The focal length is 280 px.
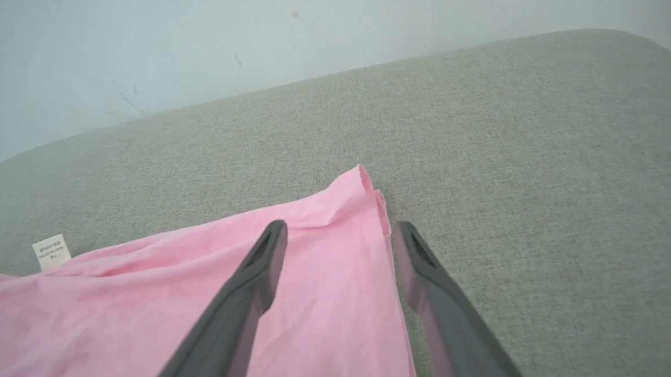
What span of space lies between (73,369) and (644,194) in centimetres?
36.7

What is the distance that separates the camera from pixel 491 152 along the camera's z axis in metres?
0.21

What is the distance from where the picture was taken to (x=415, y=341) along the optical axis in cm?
14.2

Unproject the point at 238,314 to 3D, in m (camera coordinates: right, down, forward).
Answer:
(-0.024, 0.031, 0.069)

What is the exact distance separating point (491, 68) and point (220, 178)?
0.30 metres

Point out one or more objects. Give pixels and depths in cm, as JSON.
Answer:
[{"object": "garment", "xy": [326, 274], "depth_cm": 17.0}]

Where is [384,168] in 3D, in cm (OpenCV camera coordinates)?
(3.9, -1.6, 22.3)

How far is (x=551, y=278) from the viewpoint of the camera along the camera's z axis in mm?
148

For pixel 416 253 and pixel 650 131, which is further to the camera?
pixel 650 131

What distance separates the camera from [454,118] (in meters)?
0.25

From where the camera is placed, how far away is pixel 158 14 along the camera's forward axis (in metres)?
0.45

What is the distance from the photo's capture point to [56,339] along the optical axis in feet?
0.57

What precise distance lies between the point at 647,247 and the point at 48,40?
81.0 cm

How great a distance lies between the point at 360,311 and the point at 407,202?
0.08 m

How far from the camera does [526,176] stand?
0.19m

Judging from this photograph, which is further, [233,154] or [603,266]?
[233,154]

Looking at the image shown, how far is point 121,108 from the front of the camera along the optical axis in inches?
23.14

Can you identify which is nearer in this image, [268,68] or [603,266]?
[603,266]
